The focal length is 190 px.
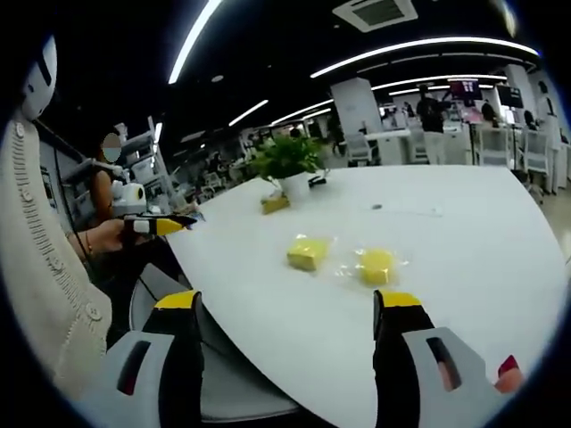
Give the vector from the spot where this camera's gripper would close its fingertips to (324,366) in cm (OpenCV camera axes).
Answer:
(4.5, 17.8, 8.0)

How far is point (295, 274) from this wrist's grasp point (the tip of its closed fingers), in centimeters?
33.0

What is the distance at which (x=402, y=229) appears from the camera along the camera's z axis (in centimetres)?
45.1

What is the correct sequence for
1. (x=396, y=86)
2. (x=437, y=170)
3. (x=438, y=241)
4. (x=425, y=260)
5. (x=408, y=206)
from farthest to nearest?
(x=396, y=86) → (x=437, y=170) → (x=408, y=206) → (x=438, y=241) → (x=425, y=260)

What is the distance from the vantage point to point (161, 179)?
205.5 centimetres

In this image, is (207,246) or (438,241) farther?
(207,246)

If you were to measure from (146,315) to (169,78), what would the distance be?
2.994 m

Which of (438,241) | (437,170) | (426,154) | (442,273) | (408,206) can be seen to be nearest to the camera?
(442,273)

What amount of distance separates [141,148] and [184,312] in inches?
117.55

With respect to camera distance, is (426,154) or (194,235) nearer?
(194,235)

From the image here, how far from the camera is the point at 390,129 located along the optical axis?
459.4 centimetres

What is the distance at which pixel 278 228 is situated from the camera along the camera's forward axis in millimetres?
716

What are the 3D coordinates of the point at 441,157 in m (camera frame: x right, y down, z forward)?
(2.257, -0.781, 1.998)

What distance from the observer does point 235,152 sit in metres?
5.596

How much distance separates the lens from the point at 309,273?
1.413 feet

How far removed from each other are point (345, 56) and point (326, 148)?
2691 mm

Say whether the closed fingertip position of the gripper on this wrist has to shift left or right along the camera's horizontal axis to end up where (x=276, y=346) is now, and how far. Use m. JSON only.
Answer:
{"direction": "left", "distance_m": 0.030}

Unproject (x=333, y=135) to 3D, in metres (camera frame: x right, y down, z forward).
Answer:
(1.399, -2.265, 5.293)

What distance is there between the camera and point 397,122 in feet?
14.315

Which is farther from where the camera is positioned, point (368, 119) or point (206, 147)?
point (206, 147)

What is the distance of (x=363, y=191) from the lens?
79.5 cm

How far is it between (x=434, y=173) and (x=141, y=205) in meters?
1.133

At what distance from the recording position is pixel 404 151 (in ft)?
8.929

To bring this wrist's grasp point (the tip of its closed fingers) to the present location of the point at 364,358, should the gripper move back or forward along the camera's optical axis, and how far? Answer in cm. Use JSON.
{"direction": "forward", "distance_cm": 6.8}

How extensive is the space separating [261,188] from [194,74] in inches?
112.62

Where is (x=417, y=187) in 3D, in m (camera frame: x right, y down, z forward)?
(0.540, -0.095, 0.646)

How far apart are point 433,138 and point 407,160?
2.770 ft
